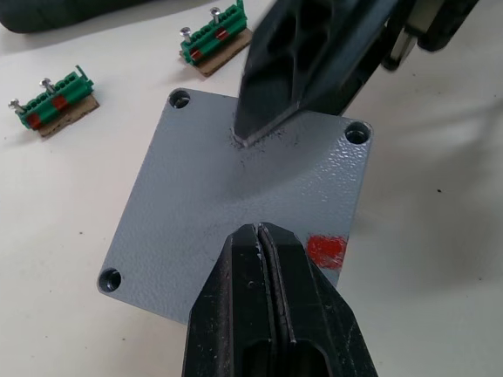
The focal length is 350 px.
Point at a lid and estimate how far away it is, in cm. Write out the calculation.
Location: (207, 209)
Edge pixels: (133, 188), (347, 240)
Apparent size = sqrt((347 - 133)^2 + (240 - 188)^2) = 220 px
Actual size ≈ 7.1 cm
Depth = focal length * actual size / apparent size = 350 * 7.1 / 220 = 11.3 cm
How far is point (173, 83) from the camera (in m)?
0.22
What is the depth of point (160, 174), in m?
0.12
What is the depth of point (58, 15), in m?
0.24
